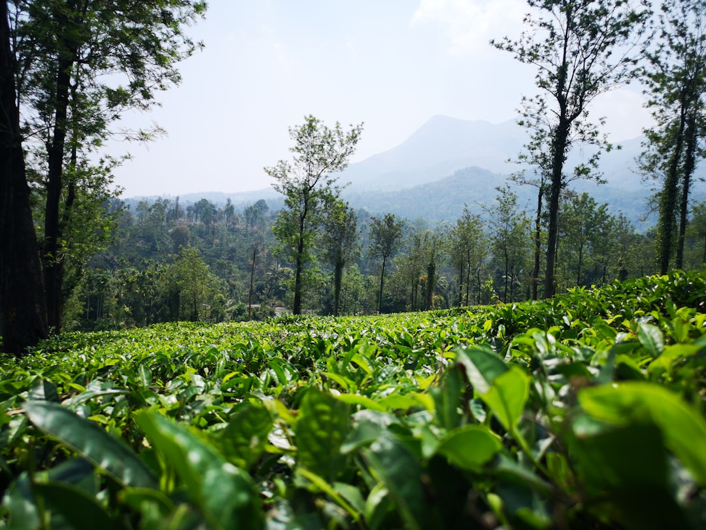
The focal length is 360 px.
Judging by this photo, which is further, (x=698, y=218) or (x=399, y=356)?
(x=698, y=218)

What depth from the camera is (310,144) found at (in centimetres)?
2069

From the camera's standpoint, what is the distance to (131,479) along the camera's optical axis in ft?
1.75

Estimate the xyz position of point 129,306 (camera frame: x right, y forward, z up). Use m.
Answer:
(-32.62, 52.22, -6.05)

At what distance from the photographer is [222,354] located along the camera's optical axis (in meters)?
2.13

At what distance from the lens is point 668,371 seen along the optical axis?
0.75 meters

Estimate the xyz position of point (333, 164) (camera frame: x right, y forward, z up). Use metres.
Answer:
(-1.13, 20.97, 5.87)

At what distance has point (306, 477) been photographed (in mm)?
558

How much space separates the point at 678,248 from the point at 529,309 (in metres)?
24.3

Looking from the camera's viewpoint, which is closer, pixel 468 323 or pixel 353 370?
pixel 353 370

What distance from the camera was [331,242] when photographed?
35.2 metres

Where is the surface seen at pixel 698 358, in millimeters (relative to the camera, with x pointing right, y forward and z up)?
(687, 712, -186)

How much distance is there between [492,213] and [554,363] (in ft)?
102

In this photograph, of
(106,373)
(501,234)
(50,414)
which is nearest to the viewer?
(50,414)

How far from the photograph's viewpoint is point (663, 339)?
1073mm

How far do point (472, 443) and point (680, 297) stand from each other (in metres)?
3.05

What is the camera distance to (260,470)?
75 centimetres

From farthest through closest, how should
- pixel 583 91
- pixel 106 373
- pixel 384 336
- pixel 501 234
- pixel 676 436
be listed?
pixel 501 234
pixel 583 91
pixel 384 336
pixel 106 373
pixel 676 436

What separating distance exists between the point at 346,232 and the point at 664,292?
3332 cm

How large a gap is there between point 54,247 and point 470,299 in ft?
186

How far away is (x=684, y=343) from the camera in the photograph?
104 cm

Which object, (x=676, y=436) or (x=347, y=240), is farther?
(x=347, y=240)

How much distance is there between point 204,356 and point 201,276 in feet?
152
